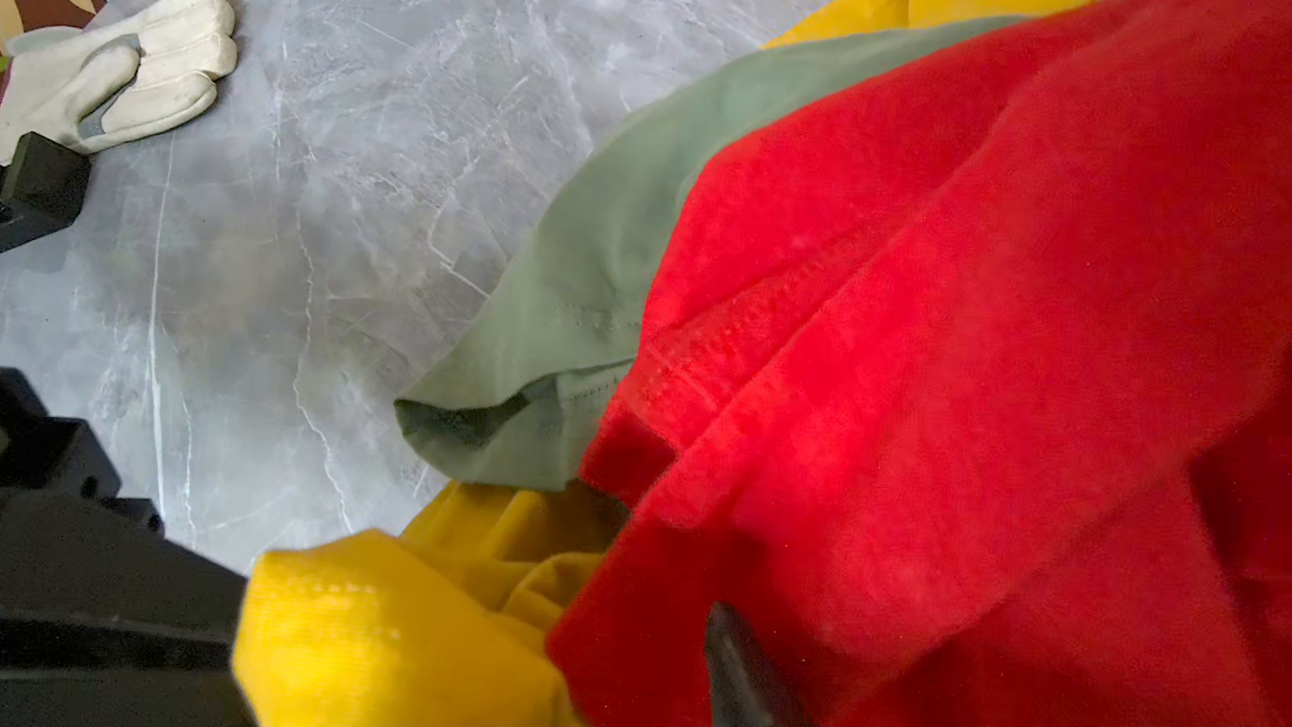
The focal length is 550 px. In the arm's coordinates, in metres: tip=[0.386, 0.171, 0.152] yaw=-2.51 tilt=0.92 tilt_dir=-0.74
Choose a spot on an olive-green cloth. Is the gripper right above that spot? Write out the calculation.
Olive-green cloth: at (504, 409)
Going straight down, the gripper lands at: (669, 611)
Offset right in the image ~ -0.040 m
Offset up in the image ~ 0.057 m
Image right, in the arm's axes = (cos(yaw), sin(yaw)) = (cos(-2.51), sin(-2.51)) = (-0.807, -0.590)
Image up, in the arm's axes = (-sin(yaw), cos(yaw)) = (0.590, -0.807)
Move = offset right * image right + offset up * image up = -0.040 * (-0.807, -0.590) + 0.057 * (0.590, -0.807) = (0.066, -0.022) m
Goal = tip + move = (0.386, 0.171) + (0.066, -0.022) = (0.452, 0.149) m
Length of the move = sqrt(0.066**2 + (-0.022)**2) = 0.070 m
Lined up (within 0.02 m)? 0.070 >= 0.02, so no
